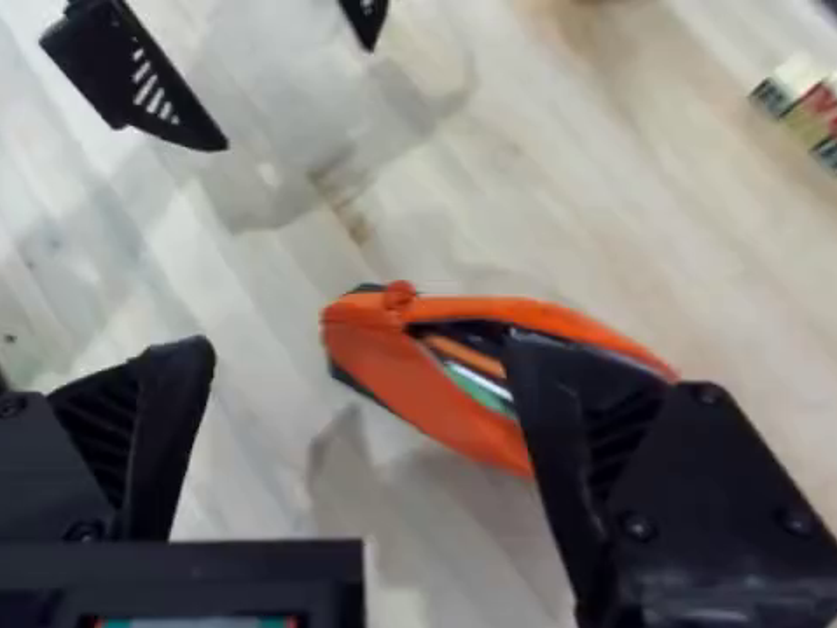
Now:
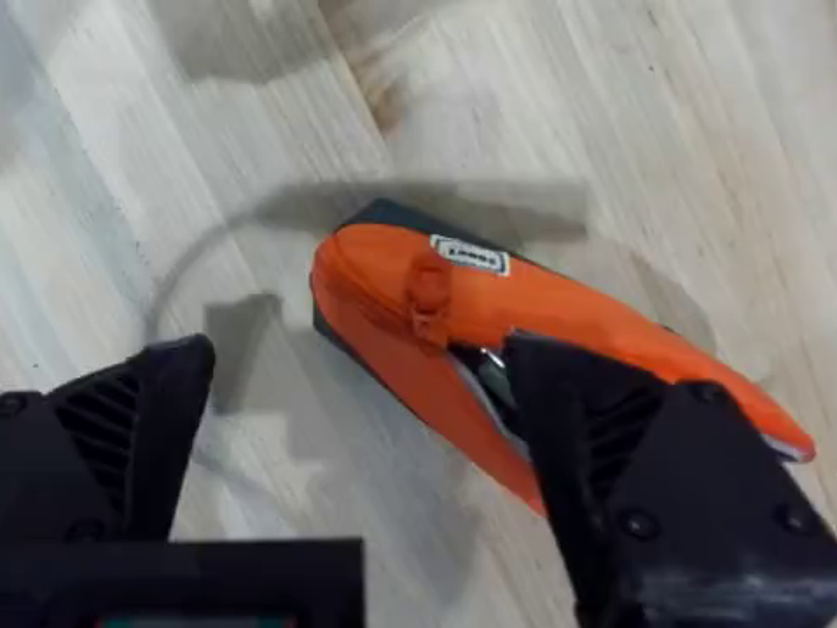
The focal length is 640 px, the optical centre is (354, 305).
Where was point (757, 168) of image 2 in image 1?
[617, 229]
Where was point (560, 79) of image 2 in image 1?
[468, 196]
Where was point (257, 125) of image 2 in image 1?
[279, 255]
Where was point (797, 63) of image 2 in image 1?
[622, 161]
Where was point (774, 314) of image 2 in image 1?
[663, 324]
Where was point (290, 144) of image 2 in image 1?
[301, 263]
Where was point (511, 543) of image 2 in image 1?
[508, 536]
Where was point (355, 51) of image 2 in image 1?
[335, 200]
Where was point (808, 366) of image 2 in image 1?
[702, 359]
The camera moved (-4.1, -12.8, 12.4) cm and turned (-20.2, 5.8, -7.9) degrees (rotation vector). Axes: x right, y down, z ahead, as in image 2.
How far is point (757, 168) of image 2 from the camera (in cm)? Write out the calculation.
Same point in image 1: (617, 229)
Lens distortion: small
With the camera's turn undone = (617, 229) rotated by (20.2, -5.8, 7.9) degrees = (590, 25)
Shift in x = 590 - 757 = -167 px
Pixels from centre = 590 - 354 = 236 px
Depth = (focal length * move right - pixels from centre * move ahead) / shift = (640 * (-4.1) - 236 * 12.4) / (-167) = (-2624 - 2926.4) / (-167) = -5550.4 / (-167) = 33.2 cm
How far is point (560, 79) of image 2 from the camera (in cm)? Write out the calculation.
Same point in image 1: (468, 196)
Lens distortion: small
With the camera's turn undone = (468, 196) rotated by (20.2, -5.8, 7.9) degrees = (444, -43)
Shift in y = -43 - 79 = -122 px
Pixels from centre = -43 - 305 = -348 px
Depth = (focal length * move down - pixels from centre * move ahead) / shift = (640 * (-12.8) - (-348) * 12.4) / (-122) = (-8192 - (-4315.2)) / (-122) = -3876.8 / (-122) = 31.8 cm
